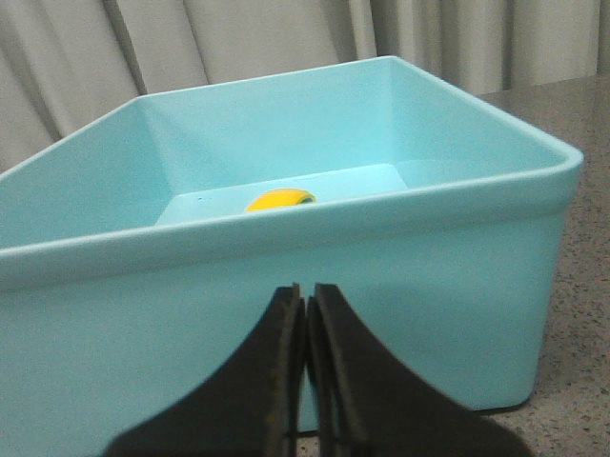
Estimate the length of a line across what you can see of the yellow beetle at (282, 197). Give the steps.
Actual size ≈ 4.0 cm
Edges: (252, 202), (310, 193)
Apparent size = √((310 - 252)² + (202 - 193)²) = 59 px
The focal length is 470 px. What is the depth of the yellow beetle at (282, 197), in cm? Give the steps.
Depth = focal length × actual size / apparent size = 470 × 4.0 / 59 = 31.9 cm
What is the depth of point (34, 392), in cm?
16.9
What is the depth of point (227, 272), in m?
0.148
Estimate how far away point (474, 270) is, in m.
0.149
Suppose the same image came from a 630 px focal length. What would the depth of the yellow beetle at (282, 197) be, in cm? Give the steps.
Depth = focal length × actual size / apparent size = 630 × 4.0 / 59 = 42.7 cm
